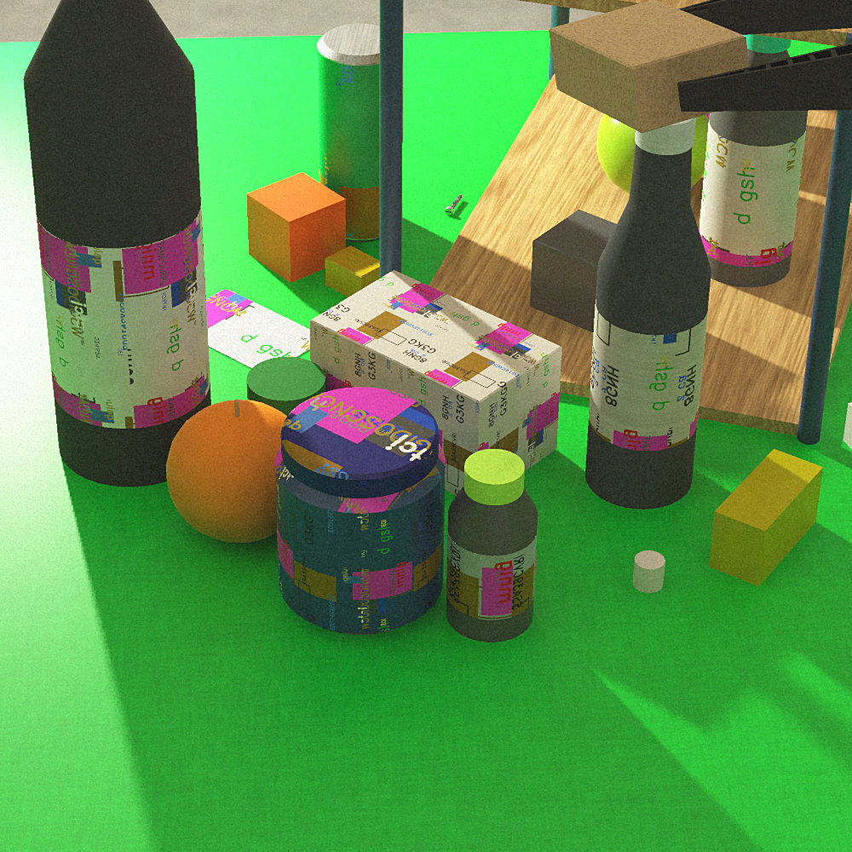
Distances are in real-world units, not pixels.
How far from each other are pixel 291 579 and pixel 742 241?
1.354ft

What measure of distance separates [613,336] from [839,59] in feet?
1.190

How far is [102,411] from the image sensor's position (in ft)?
4.279

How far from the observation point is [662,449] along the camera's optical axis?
51.11 inches

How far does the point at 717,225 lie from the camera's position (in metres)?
1.479

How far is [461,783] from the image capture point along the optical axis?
1.142m

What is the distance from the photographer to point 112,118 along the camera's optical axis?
1.199 m

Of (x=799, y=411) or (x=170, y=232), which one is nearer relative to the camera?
(x=170, y=232)

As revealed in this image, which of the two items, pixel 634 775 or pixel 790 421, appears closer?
pixel 634 775

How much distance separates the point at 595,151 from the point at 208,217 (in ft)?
0.893

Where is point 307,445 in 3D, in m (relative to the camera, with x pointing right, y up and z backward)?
(-0.059, -0.010, -1.190)

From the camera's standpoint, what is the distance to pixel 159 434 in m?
1.317

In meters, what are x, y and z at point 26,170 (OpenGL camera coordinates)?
(-0.271, 0.173, -1.623)

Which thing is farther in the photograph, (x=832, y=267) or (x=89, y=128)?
(x=832, y=267)

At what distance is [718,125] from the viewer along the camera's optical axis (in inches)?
56.93

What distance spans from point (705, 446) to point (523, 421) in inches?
4.59

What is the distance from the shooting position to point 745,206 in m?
1.462
